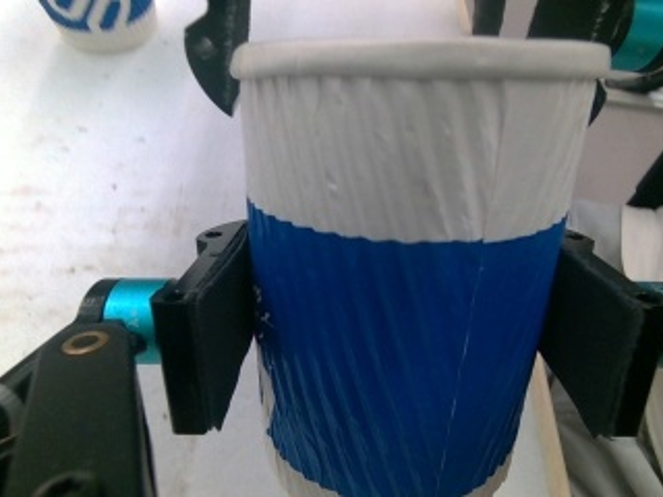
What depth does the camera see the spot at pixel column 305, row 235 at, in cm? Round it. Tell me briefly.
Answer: 6 cm, roughly.
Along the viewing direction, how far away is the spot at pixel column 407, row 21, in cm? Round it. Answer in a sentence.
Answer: The spot at pixel column 407, row 21 sits about 31 cm away.
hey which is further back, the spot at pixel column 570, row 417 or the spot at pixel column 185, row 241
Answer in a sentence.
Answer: I think the spot at pixel column 570, row 417.
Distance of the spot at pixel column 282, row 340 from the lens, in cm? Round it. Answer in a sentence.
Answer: I'd estimate 8 cm.
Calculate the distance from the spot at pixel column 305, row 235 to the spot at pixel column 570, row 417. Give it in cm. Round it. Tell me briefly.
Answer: About 29 cm apart.
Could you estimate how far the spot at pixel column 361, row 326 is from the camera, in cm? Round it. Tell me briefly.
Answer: 7 cm or so.
